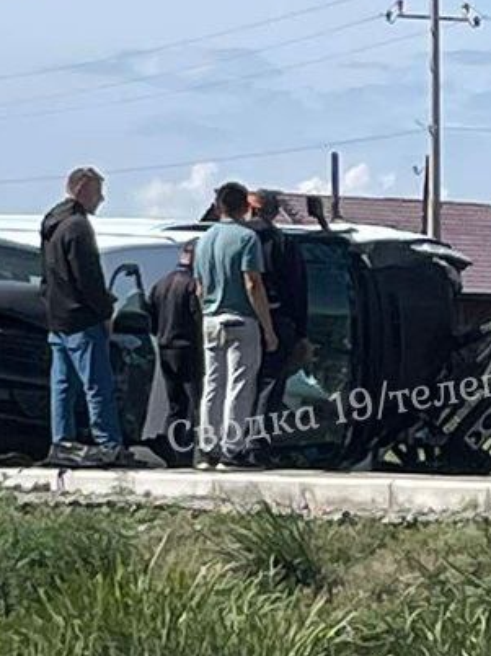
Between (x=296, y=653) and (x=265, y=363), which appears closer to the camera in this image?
(x=296, y=653)

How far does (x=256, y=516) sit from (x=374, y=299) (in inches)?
160

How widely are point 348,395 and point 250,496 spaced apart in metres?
3.40

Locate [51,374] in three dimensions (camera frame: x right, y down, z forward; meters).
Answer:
(-1.11, 0.27, 14.57)

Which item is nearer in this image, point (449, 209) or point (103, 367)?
point (103, 367)

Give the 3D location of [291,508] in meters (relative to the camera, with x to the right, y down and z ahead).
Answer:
(0.22, 0.86, 12.08)

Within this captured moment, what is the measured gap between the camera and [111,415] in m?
14.0

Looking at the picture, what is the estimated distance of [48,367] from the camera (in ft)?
50.2

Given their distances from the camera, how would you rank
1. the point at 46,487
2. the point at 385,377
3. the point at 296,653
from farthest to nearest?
the point at 385,377
the point at 46,487
the point at 296,653

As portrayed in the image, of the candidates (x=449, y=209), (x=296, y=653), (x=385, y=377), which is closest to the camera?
(x=296, y=653)

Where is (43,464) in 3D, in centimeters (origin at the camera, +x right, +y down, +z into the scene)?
(-125, 84, 1558)

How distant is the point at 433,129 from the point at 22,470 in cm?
5192

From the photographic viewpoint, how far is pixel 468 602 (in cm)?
1056

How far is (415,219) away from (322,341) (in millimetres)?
61552

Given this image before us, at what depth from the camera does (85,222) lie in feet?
45.4

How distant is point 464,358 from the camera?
51.9ft

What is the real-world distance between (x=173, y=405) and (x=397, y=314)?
4.93 feet

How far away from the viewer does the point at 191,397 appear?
15222 millimetres

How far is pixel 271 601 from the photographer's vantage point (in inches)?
433

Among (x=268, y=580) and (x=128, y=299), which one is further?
(x=128, y=299)

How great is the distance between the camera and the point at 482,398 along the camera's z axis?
51.8ft

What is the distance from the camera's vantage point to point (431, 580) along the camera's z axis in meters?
11.0

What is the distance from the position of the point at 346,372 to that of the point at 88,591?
4.87m
